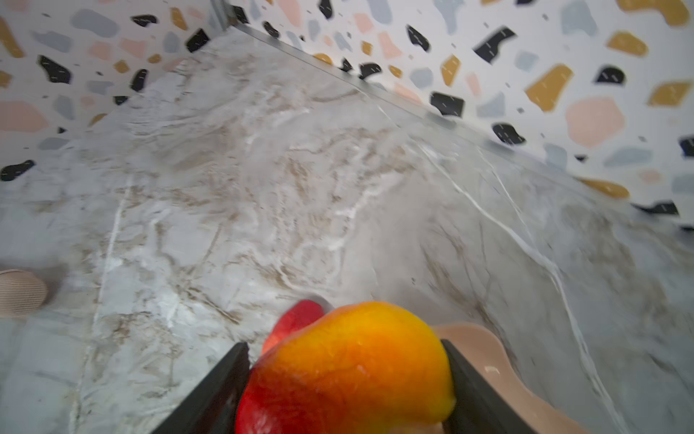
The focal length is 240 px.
The z-distance from the camera to the mango @ <349, 361> is 7.2 centimetres.
The z-distance from the camera to the surface at <178, 119> is 41.6 centimetres.
The z-distance from the camera to the surface at <623, 69> is 25.0 centimetres.
